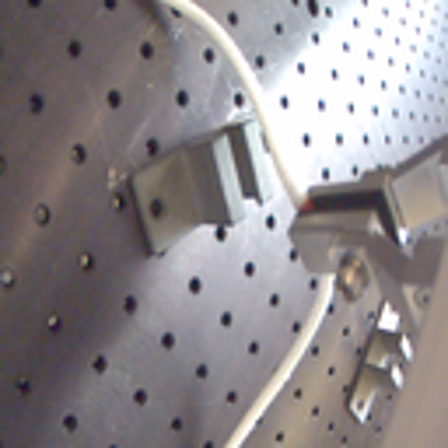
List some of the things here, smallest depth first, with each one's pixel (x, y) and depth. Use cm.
- silver metal bracket: [211, 180]; 16.0 cm
- silver metal bracket: [383, 362]; 28.5 cm

